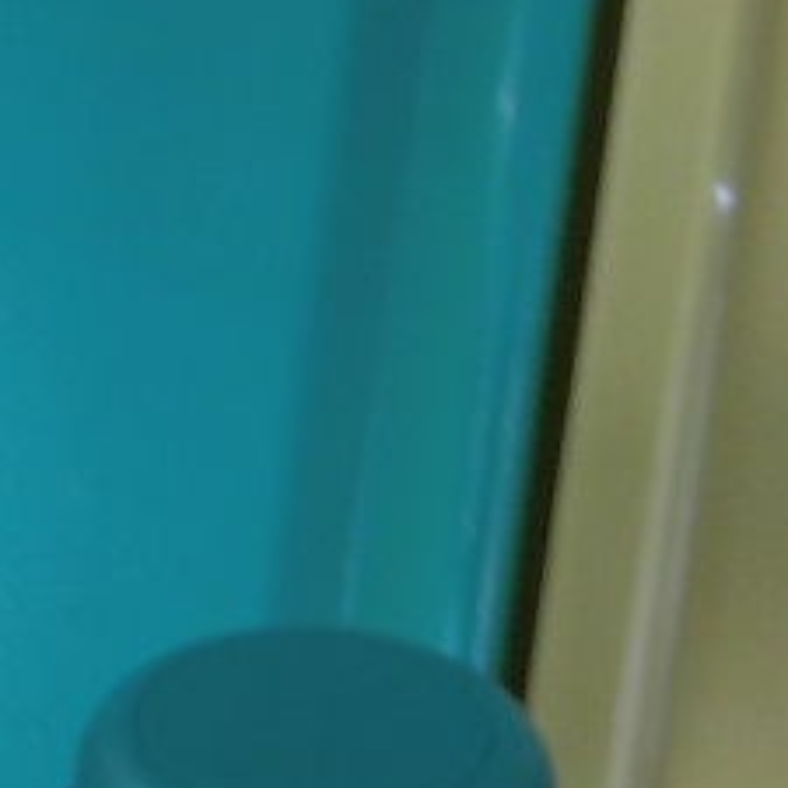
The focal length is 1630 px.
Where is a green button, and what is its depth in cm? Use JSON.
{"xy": [295, 775], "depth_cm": 14.7}
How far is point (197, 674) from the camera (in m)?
0.161
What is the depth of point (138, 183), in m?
0.253
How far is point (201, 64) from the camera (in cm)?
25.2
